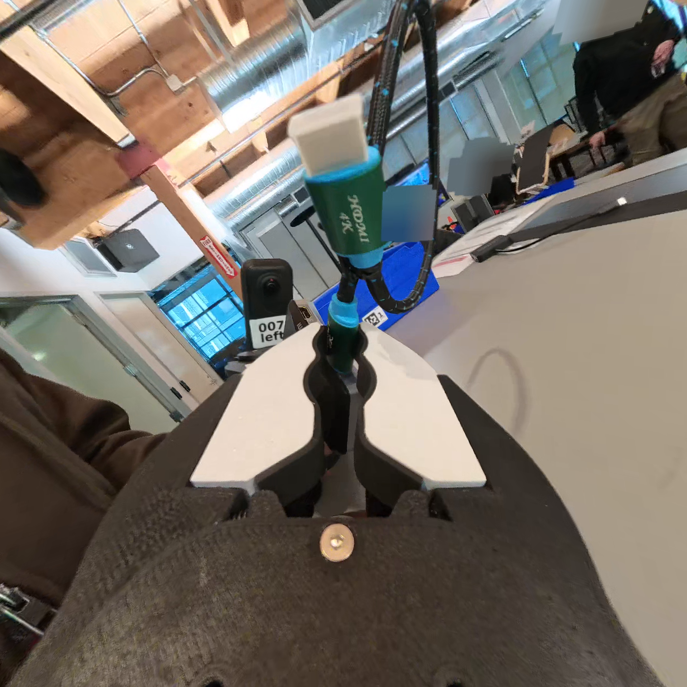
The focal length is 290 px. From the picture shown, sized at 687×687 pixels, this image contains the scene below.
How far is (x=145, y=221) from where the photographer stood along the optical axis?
3.732m

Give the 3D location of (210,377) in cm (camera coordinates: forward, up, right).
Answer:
(408.8, -48.0, -189.1)

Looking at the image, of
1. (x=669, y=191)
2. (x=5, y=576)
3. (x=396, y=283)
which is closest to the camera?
(x=5, y=576)

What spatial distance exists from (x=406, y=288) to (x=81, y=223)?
11.462 ft

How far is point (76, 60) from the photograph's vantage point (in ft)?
6.792

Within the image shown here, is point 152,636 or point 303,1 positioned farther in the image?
point 303,1

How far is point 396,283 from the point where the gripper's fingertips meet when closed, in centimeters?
38.2

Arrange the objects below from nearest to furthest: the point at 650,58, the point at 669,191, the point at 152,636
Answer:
the point at 152,636 < the point at 669,191 < the point at 650,58

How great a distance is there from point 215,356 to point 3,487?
479.3 cm

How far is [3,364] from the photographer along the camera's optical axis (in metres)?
0.266

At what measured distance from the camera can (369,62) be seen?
412.9cm

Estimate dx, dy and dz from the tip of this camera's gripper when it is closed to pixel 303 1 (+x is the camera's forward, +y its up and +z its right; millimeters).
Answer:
(1766, 2261, -261)

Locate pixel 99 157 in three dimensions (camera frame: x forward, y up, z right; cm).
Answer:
(252.3, 163.0, -213.4)

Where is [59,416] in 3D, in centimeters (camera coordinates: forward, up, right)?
(29.0, -7.4, -28.6)

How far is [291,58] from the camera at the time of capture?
2.128 meters

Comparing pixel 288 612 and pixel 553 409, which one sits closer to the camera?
pixel 288 612

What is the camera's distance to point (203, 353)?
489.0 centimetres

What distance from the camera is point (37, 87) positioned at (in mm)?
2023

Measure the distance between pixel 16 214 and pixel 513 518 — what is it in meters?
3.795

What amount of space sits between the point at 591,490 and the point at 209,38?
360.1cm

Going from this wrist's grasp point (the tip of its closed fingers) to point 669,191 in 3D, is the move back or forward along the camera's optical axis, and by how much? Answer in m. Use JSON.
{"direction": "forward", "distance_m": 0.179}

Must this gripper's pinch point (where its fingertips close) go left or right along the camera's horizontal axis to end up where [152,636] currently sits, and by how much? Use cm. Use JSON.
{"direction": "left", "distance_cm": 2.6}

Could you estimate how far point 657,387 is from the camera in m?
0.155

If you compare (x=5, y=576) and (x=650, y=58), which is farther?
(x=650, y=58)

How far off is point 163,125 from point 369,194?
3554mm

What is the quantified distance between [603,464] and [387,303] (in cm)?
13.5

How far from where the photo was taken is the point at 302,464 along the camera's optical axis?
0.230ft
